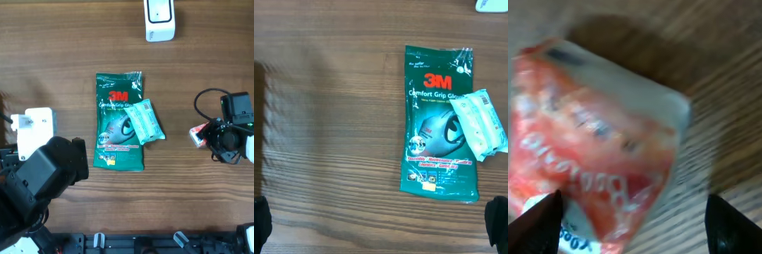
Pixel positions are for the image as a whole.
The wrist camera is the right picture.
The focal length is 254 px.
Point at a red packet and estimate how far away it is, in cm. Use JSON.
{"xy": [598, 144], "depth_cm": 7.4}
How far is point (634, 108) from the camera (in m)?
0.07
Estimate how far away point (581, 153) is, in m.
0.08
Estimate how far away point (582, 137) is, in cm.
7.5
